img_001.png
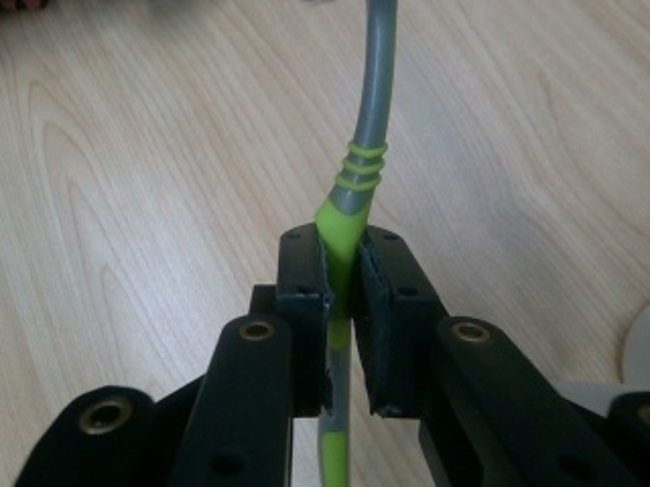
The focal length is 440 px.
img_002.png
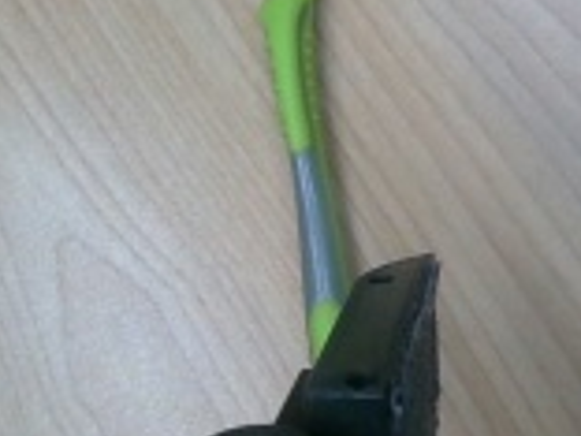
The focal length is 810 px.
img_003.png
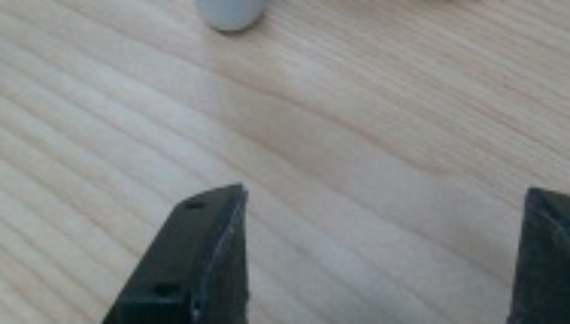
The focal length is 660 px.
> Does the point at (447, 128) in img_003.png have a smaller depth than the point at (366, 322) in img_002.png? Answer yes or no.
no
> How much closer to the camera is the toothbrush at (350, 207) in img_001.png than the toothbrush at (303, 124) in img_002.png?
7.4 cm
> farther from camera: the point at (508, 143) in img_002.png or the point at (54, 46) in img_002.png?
the point at (54, 46) in img_002.png
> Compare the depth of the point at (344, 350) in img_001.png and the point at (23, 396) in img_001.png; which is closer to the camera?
the point at (344, 350) in img_001.png
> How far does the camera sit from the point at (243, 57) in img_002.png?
roughly 18.7 cm
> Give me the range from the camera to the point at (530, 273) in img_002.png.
roughly 15.9 cm
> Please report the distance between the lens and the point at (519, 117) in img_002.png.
roughly 16.9 cm
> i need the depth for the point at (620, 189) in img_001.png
roughly 19.9 cm
